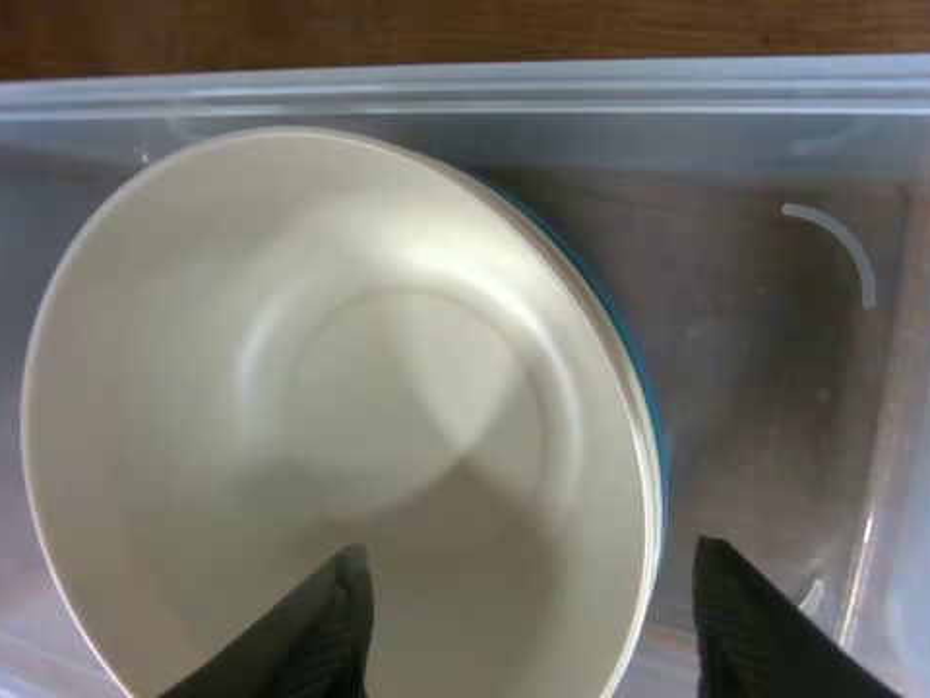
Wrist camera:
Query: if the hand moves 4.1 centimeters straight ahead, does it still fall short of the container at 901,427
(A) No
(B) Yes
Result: B
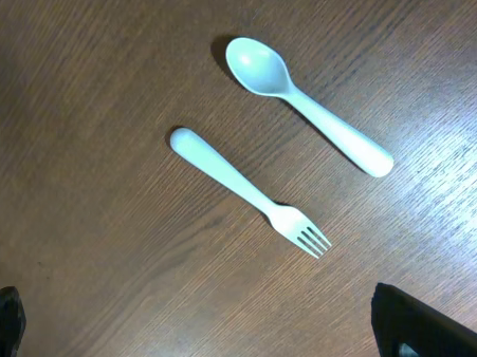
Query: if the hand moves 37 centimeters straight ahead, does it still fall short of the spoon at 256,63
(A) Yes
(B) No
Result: B
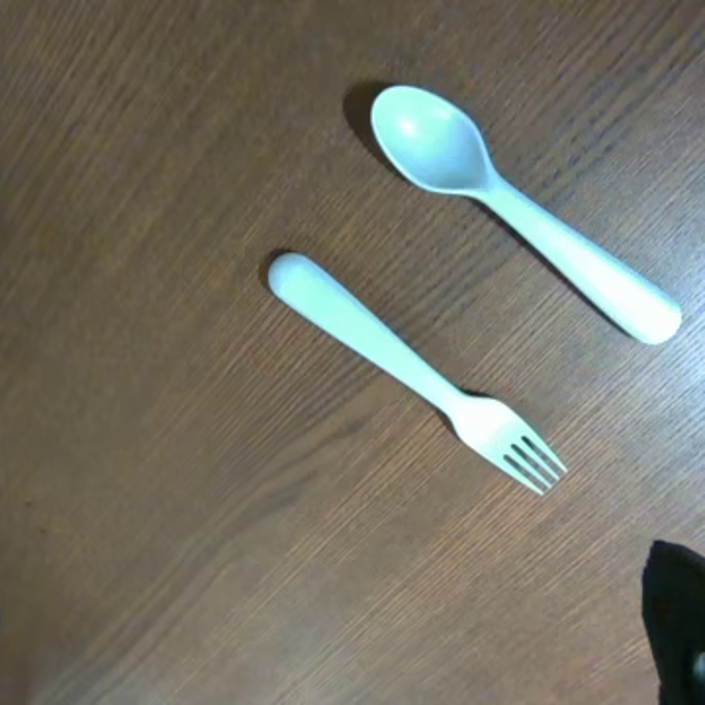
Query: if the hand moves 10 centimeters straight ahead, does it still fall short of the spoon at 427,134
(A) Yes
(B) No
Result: A
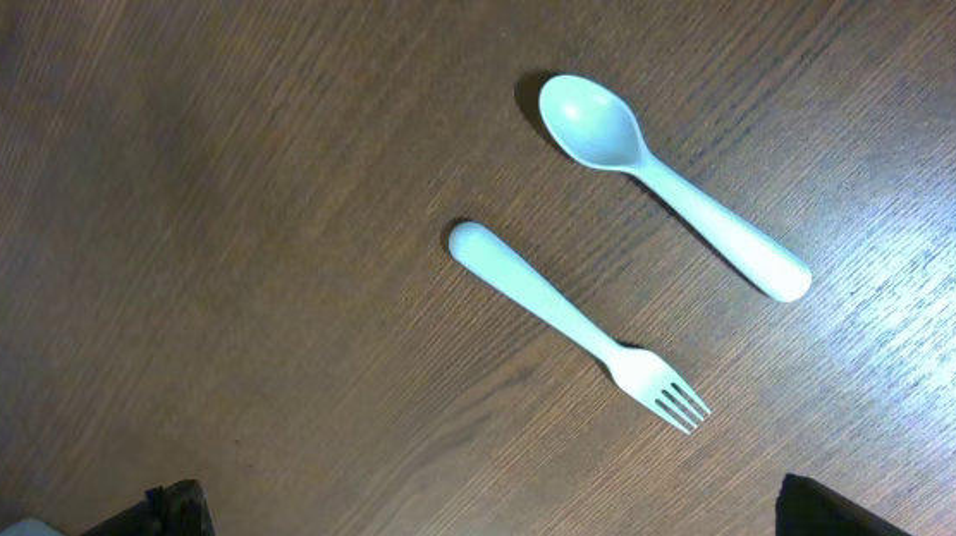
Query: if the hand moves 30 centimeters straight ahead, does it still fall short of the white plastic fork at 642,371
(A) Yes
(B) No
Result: B
